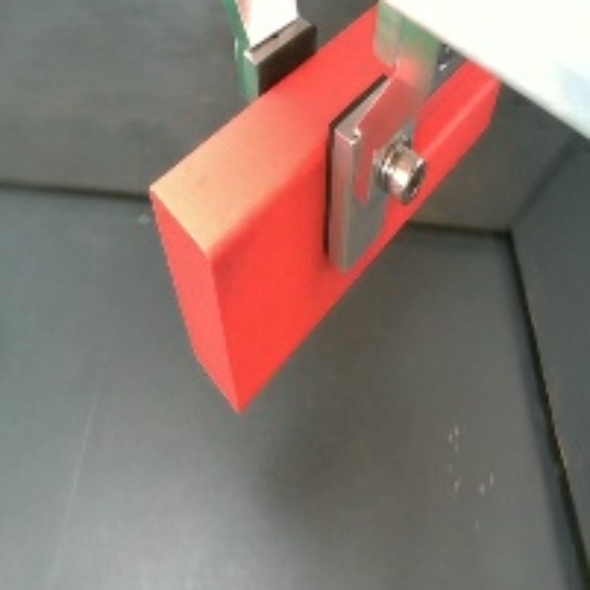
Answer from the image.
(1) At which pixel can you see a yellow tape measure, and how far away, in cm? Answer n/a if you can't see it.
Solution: n/a
